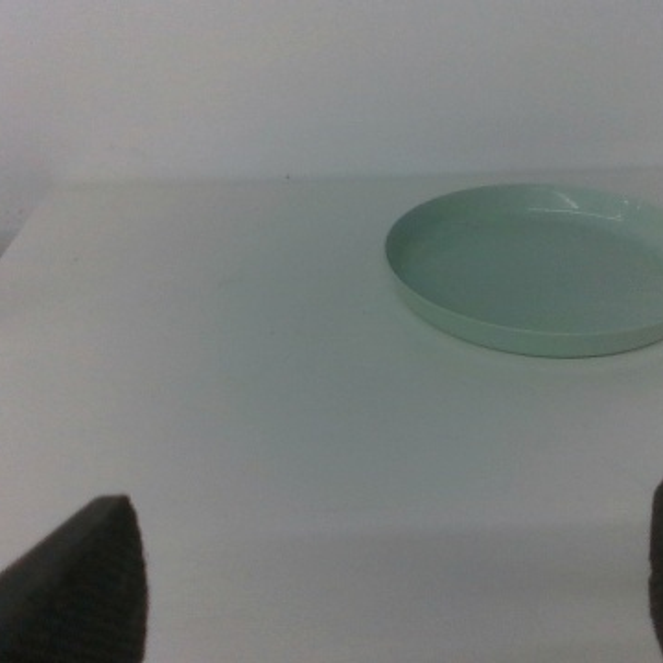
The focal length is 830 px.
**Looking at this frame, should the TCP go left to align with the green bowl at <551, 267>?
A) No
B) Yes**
A

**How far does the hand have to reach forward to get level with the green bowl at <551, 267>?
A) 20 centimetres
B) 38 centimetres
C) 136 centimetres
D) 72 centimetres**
B

